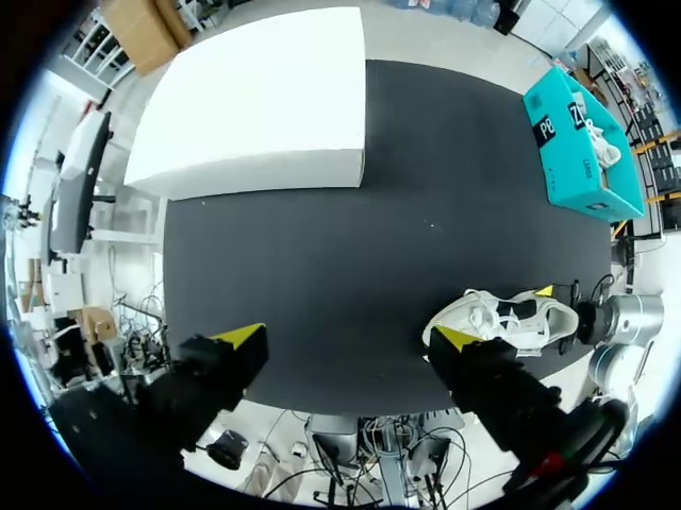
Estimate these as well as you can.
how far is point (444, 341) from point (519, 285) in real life 36.5 cm
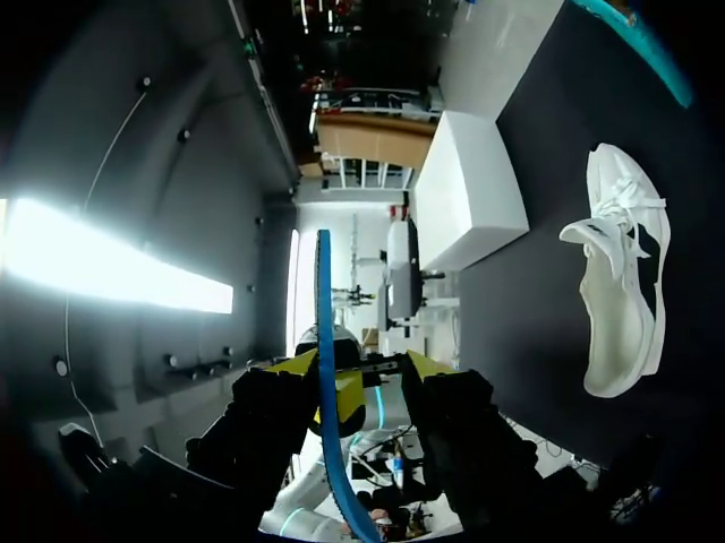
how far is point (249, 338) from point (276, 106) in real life 435.0 cm
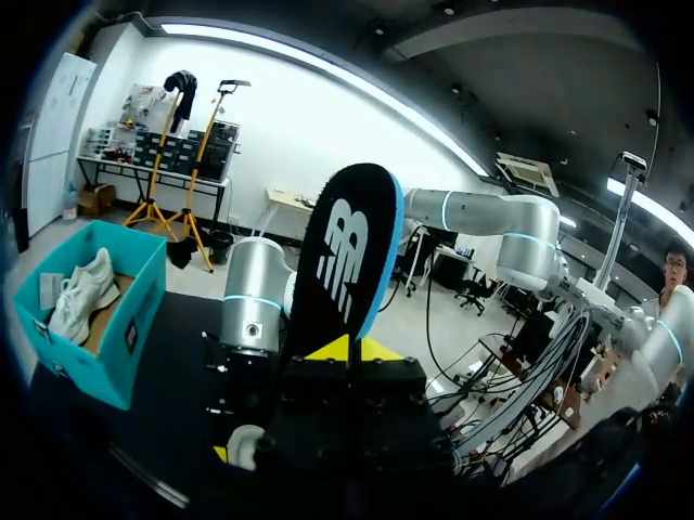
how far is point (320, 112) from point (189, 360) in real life 305.1 cm
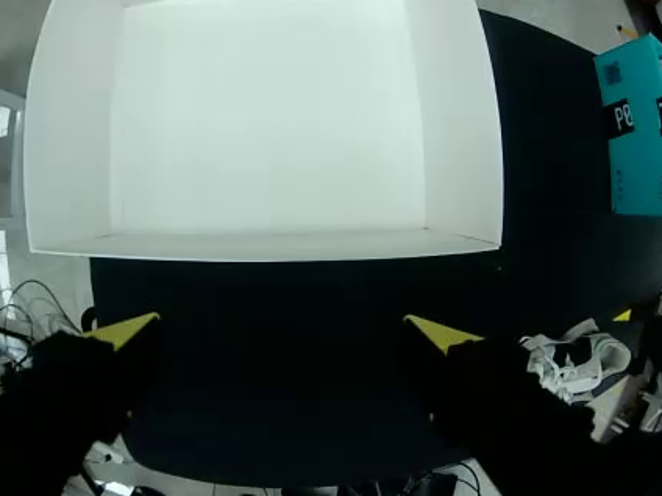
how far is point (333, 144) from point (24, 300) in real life 154.6 cm
